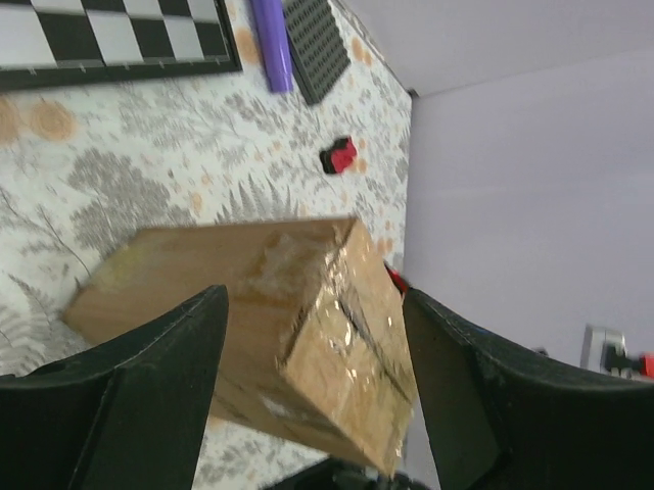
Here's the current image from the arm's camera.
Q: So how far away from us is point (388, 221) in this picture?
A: The camera is 79.5 centimetres from point (388, 221).
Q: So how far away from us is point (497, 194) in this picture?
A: The camera is 81.6 centimetres from point (497, 194).
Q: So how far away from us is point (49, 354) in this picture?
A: The camera is 29.4 centimetres from point (49, 354).
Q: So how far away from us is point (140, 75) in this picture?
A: The camera is 33.5 centimetres from point (140, 75).
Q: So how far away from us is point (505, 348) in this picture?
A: The camera is 8.9 centimetres from point (505, 348).
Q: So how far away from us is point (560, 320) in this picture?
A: The camera is 71.8 centimetres from point (560, 320).
